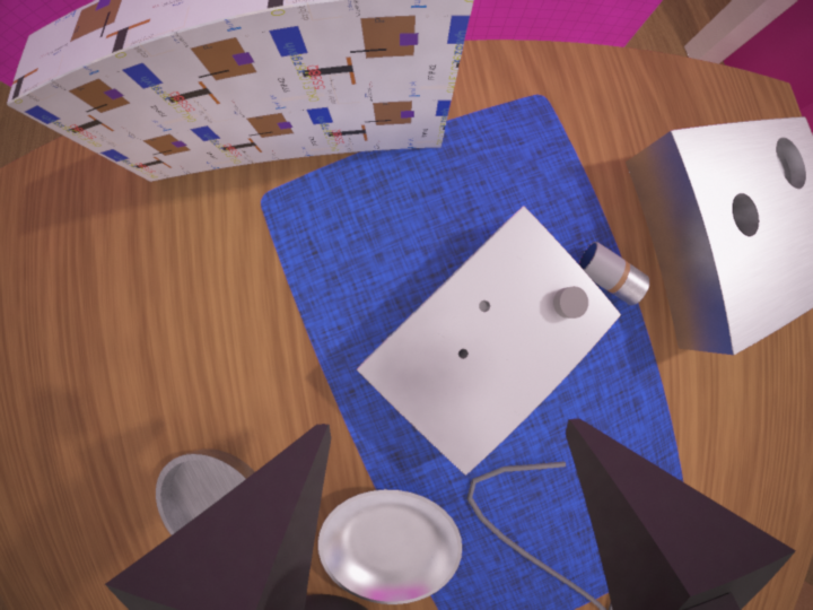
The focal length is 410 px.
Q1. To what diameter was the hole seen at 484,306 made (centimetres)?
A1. 0.7 cm

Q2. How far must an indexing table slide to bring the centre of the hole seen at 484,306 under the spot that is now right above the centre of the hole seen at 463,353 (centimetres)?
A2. 3.1 cm

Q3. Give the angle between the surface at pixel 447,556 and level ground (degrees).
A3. 48°

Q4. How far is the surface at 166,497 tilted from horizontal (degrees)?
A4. 82°

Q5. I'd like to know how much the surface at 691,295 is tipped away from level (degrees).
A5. 90°

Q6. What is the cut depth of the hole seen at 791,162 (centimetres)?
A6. 2.0 cm

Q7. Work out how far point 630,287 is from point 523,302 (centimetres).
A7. 9.4 cm

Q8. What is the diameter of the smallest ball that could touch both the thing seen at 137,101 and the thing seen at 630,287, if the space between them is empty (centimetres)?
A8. 13.2 cm

